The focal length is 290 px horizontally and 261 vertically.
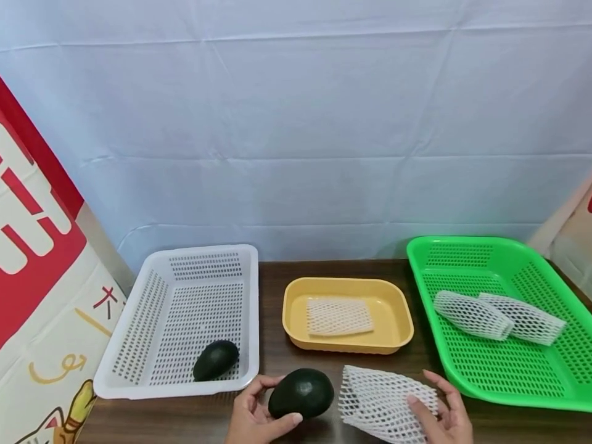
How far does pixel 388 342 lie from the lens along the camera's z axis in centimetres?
60.7

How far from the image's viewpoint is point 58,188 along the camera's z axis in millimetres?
481

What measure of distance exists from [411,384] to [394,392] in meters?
0.031

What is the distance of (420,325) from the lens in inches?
25.24

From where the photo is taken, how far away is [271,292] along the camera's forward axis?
70.7 cm

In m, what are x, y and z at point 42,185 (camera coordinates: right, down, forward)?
(-0.407, -0.066, 0.444)

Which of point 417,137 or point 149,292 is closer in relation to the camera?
point 417,137

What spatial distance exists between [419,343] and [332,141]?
0.473 m

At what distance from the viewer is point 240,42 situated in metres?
0.411

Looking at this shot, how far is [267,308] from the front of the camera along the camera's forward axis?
683 mm

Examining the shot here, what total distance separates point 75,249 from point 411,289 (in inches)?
27.83

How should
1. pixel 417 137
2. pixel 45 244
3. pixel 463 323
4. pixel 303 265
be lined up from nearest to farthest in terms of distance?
pixel 45 244
pixel 417 137
pixel 463 323
pixel 303 265

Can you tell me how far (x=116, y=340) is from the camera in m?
0.520

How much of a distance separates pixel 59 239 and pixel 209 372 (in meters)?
0.369

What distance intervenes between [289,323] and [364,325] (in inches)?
6.12

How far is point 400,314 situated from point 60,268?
63.8cm

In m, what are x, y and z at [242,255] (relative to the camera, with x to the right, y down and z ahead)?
(-0.132, 0.091, 0.718)

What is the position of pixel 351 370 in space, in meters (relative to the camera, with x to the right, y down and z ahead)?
(0.082, 0.248, 0.452)

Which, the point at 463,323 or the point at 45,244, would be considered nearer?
the point at 45,244

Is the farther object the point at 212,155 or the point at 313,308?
the point at 313,308

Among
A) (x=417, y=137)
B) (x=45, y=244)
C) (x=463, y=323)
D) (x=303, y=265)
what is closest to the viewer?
(x=45, y=244)

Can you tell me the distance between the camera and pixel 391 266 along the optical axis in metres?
0.769

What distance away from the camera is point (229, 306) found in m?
0.692
